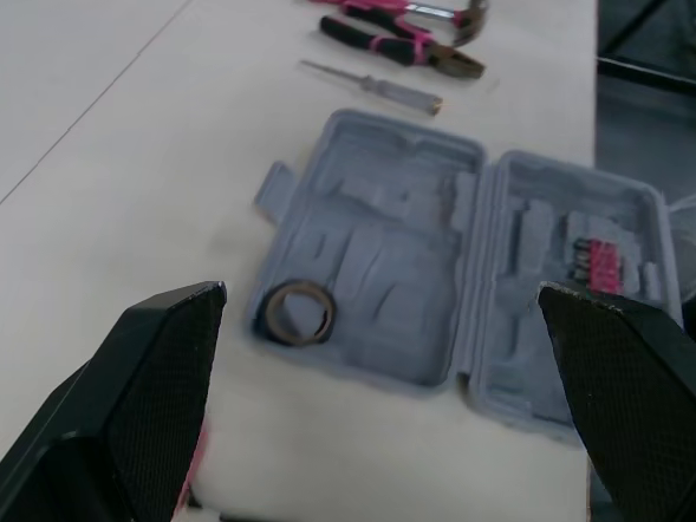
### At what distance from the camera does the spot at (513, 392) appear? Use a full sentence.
Measured from the camera, the spot at (513, 392) is 254 millimeters away.

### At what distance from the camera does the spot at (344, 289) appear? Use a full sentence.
Measured from the camera, the spot at (344, 289) is 277 millimeters away.

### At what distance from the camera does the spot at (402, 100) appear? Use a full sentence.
Measured from the camera, the spot at (402, 100) is 382 millimeters away.

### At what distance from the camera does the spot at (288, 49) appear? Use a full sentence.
Measured from the camera, the spot at (288, 49) is 417 millimeters away.

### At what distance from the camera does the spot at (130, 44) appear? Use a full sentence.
Measured from the camera, the spot at (130, 44) is 408 millimeters away.

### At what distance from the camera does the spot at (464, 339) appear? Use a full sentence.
Measured from the camera, the spot at (464, 339) is 258 millimeters away.

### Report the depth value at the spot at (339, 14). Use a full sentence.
From where the picture was taken, the spot at (339, 14) is about 446 millimeters away.

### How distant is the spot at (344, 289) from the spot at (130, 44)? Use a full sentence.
The Euclidean distance from the spot at (130, 44) to the spot at (344, 289) measures 313 millimeters.

